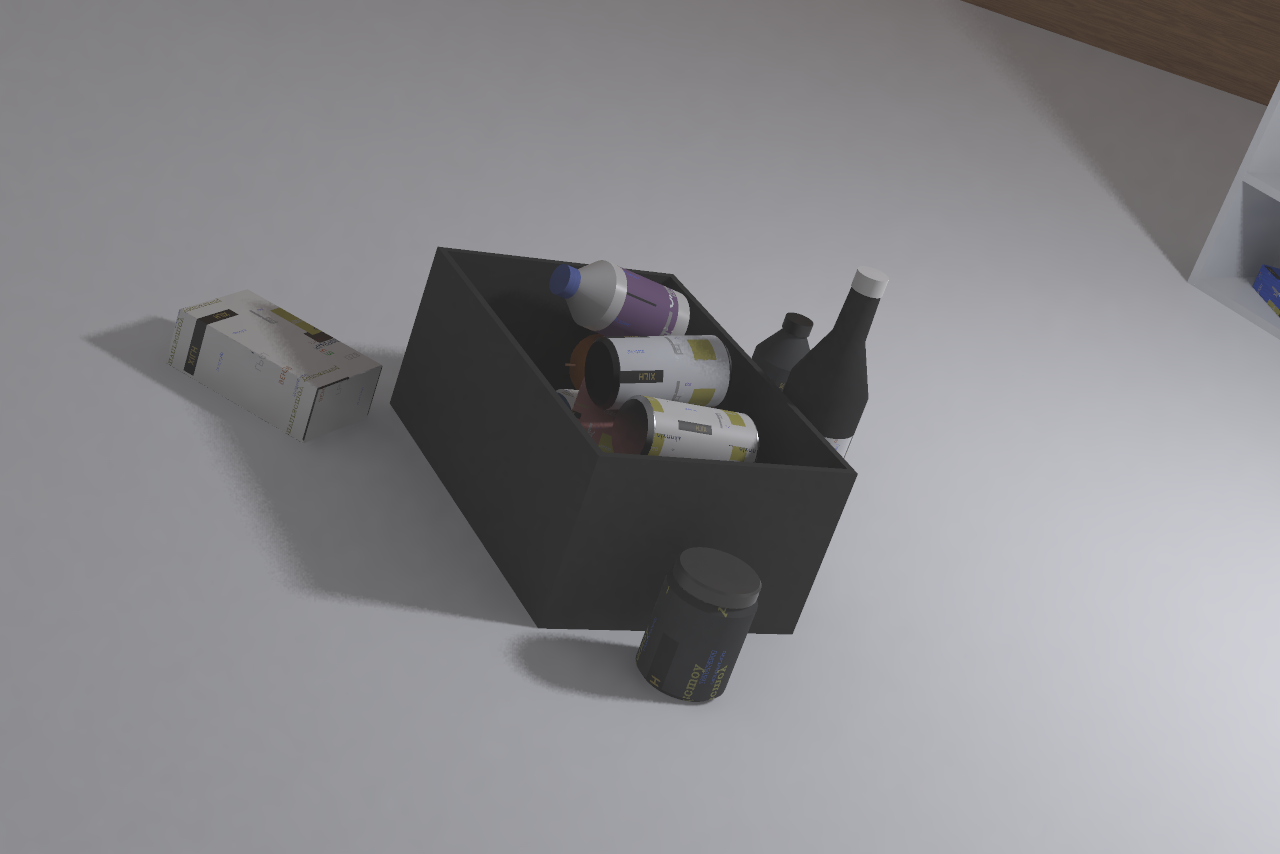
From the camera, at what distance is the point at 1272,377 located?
316.6 cm

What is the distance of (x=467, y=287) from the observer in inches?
82.80

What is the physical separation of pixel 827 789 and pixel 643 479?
0.29 metres

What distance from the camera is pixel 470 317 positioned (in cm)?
209.4

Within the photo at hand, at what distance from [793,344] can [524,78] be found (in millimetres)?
1070

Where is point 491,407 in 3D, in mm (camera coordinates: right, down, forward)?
(-132, -17, 2046)

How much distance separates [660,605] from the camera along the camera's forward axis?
1903 mm

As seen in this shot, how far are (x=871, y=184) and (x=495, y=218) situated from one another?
0.80m

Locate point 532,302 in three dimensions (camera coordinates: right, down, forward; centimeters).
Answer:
(-10.4, -12.0, 223.3)

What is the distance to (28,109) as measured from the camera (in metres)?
2.60

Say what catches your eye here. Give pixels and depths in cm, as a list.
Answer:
- can [658,369]: 207.0 cm

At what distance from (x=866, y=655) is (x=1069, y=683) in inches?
8.49

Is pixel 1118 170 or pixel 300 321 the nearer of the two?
pixel 300 321

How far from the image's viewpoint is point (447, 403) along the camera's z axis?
2123 mm

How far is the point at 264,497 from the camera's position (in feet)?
6.54

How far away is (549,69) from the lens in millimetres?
3365

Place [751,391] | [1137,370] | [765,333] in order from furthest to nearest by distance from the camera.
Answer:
1. [1137,370]
2. [765,333]
3. [751,391]

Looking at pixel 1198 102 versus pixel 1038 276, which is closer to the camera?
pixel 1038 276
